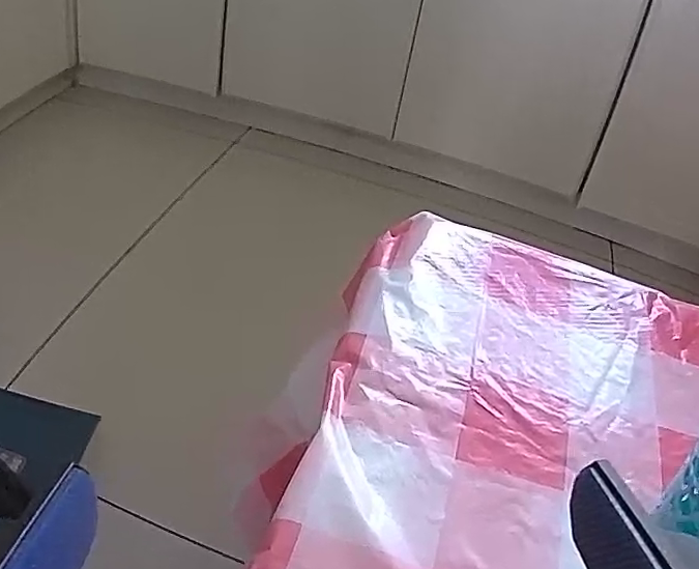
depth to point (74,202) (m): 1.04
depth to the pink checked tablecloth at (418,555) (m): 0.23
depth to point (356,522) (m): 0.24
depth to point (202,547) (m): 0.65
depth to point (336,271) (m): 1.02
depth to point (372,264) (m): 0.37
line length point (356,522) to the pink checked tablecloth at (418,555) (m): 0.03
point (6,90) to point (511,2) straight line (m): 0.98
